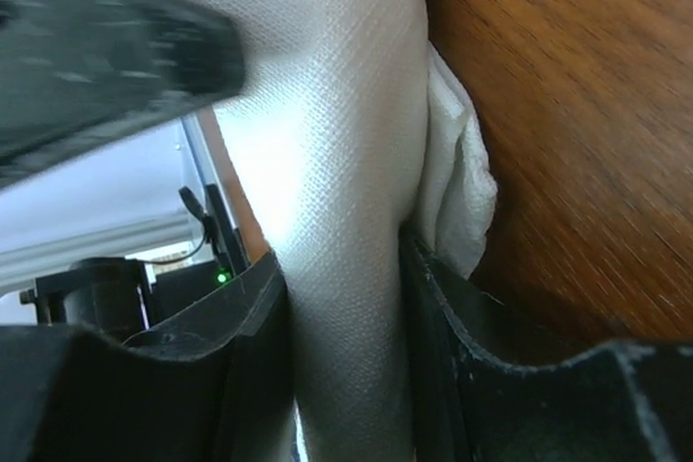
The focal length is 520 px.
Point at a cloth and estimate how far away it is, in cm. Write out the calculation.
Pixel: (353, 135)
Edge pixels: (239, 174), (471, 105)
Apparent size = √((471 − 239)² + (174 − 105)²) = 242 px
Real size ≈ 5.3 cm
Distance = focal length × real size / apparent size = 520 × 5.3 / 242 = 11.4 cm
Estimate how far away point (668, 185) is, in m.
0.07
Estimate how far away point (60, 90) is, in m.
0.08
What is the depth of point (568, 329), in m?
0.10
